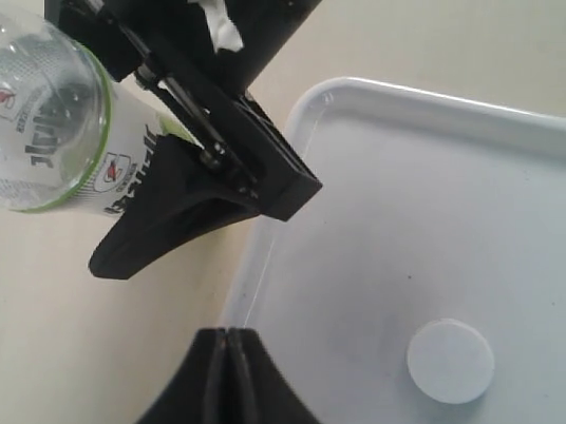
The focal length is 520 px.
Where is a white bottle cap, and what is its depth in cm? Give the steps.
Pixel: (450, 362)
Edge pixels: (432, 398), (468, 325)
Size in the image = √((468 - 432)² + (398 - 325)²) = 81 px
True size ≈ 4.1 cm
Distance from the camera = focal length × true size / size in the image = 520 × 4.1 / 81 = 26.3 cm
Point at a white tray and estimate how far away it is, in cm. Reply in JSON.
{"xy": [365, 211], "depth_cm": 29.0}
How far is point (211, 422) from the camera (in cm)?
7.9
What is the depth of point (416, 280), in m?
0.278
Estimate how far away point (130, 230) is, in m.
0.190
